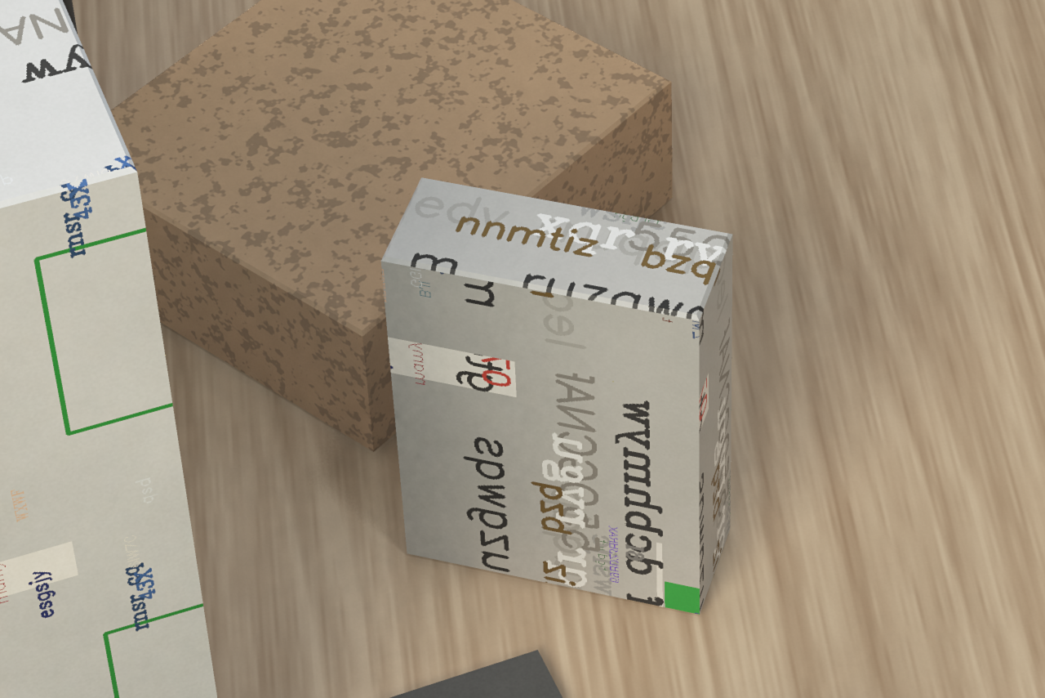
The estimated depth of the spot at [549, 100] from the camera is 0.84 m.
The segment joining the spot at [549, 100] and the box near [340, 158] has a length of 0.05 m.
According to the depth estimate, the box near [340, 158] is 0.83 m from the camera.
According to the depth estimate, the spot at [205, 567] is 0.80 m from the camera.
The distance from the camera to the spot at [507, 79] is 0.85 m.
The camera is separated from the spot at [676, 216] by 0.87 m.
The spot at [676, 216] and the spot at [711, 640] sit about 0.14 m from each other.
